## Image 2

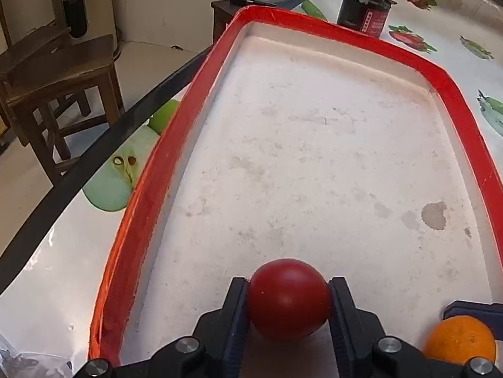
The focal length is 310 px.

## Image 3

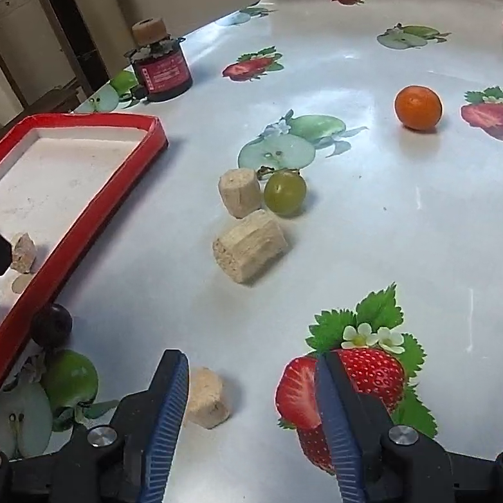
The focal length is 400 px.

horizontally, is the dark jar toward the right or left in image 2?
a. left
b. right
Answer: b
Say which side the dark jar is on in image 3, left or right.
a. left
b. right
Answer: a
